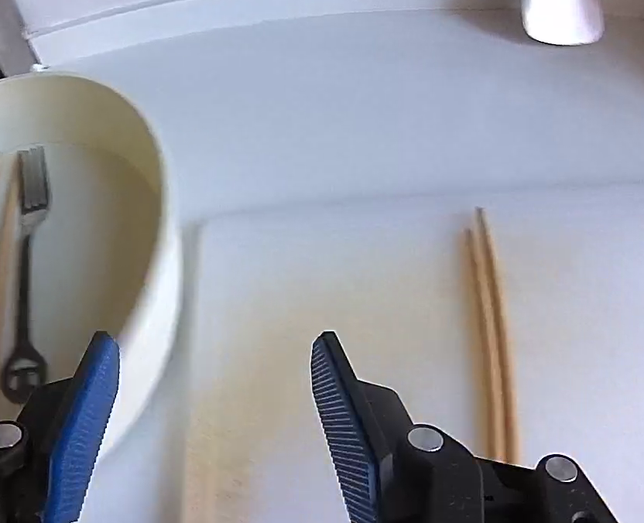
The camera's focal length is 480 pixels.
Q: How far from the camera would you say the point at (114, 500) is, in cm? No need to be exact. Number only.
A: 19
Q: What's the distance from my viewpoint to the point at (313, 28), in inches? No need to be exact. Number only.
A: 16
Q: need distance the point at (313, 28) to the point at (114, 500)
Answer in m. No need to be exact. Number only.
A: 0.40
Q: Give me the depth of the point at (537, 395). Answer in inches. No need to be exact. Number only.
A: 8
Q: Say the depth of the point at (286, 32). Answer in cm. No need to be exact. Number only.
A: 40
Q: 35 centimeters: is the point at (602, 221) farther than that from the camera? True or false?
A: False
